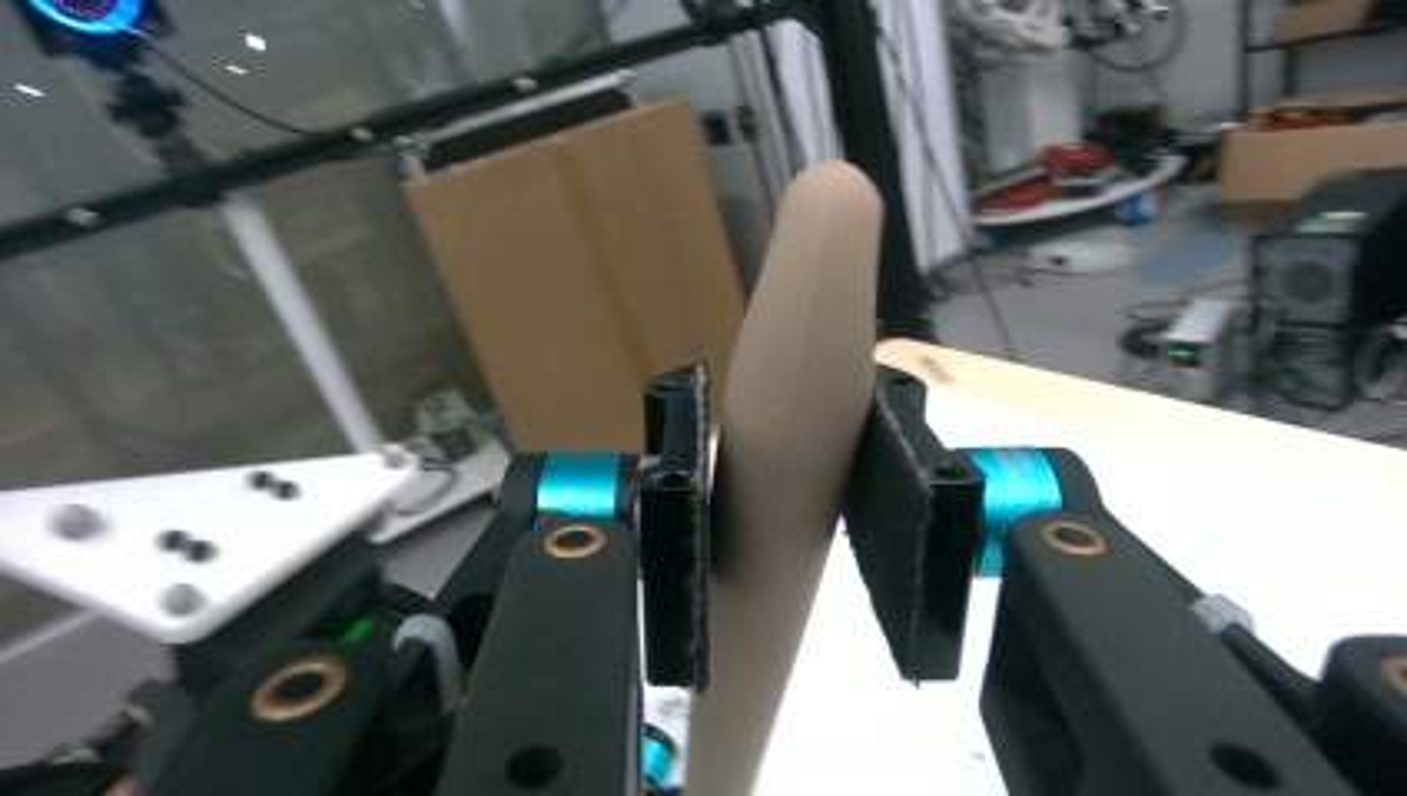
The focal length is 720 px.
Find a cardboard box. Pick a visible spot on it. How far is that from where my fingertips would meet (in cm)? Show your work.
Where the fingertips would meet: pixel (759, 452), depth ≈ 11.2 cm
Cardboard box: pixel (572, 223), depth ≈ 182.1 cm
Ahead = object depth − fingertip depth = 182.1 − 11.2 = 170.9 cm
Right of the fingertips ≈ -33.5 cm
Down from the fingertips ≈ -45.3 cm
Distance = √(ahead² + right² + down²) = √(170.9² + (-33.5)² + (-45.3)²) = 179.9 cm
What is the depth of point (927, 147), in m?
2.234
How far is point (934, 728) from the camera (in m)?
0.332
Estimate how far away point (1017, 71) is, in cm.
255.2
